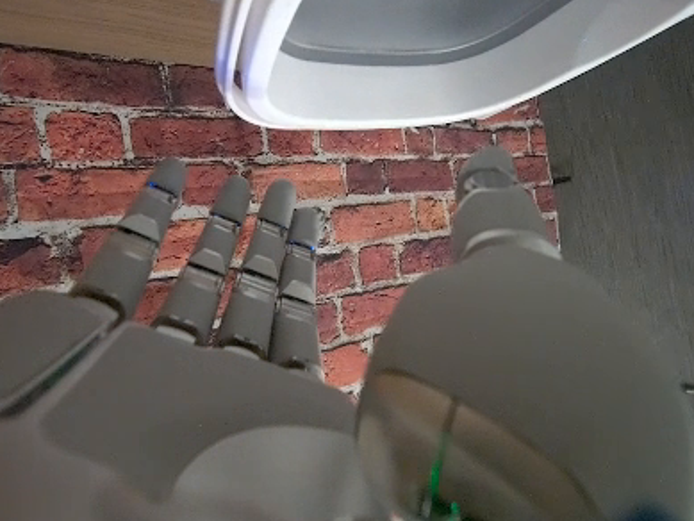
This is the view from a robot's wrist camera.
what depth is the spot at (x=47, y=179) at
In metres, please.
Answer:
0.429 m
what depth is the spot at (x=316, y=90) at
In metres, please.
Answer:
0.274 m
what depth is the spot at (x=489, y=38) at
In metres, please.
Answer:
0.314 m
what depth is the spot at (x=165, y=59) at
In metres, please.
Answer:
0.505 m
